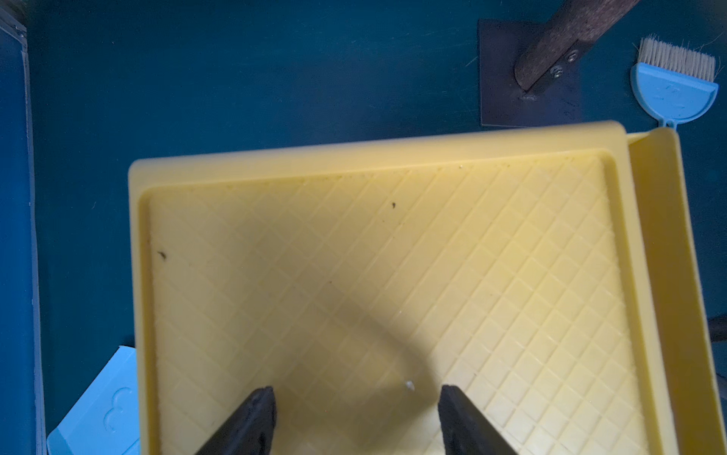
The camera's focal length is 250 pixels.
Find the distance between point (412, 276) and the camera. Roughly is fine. approximately 10 centimetres
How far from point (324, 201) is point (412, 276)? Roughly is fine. approximately 4 centimetres
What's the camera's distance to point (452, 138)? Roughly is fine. approximately 10 centimetres
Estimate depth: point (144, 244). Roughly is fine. approximately 10 centimetres
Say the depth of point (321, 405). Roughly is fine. approximately 9 centimetres
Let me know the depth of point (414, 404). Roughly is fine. approximately 9 centimetres
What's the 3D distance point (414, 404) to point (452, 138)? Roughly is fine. approximately 10 centimetres
